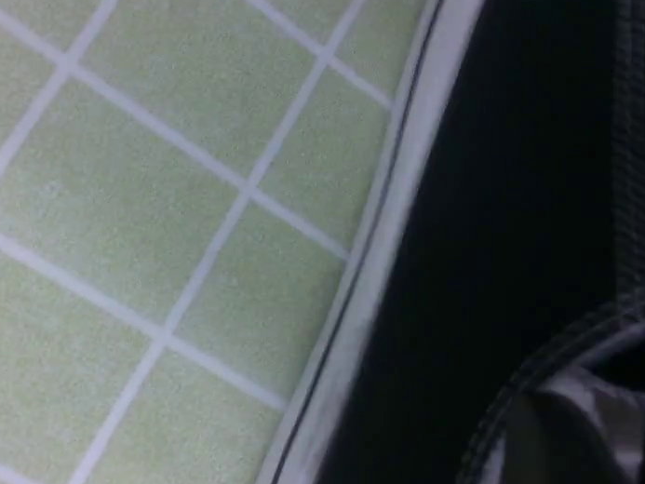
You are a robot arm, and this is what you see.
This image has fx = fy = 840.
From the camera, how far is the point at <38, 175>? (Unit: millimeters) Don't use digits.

one hundred seventy-five millimetres

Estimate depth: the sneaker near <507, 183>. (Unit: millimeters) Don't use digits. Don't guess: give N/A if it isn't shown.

one hundred sixty-seven millimetres

